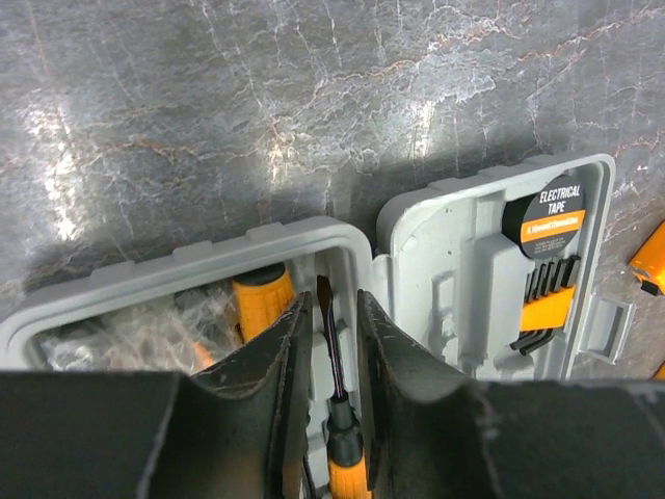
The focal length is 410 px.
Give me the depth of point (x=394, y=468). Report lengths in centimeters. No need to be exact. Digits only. 6
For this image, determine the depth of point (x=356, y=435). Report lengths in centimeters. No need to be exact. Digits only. 20
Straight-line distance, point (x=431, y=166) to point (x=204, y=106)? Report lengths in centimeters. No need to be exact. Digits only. 10
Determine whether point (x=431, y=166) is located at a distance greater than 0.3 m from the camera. No
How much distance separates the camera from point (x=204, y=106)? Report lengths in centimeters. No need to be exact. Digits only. 13
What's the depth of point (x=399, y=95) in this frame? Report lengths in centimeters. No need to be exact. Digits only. 16
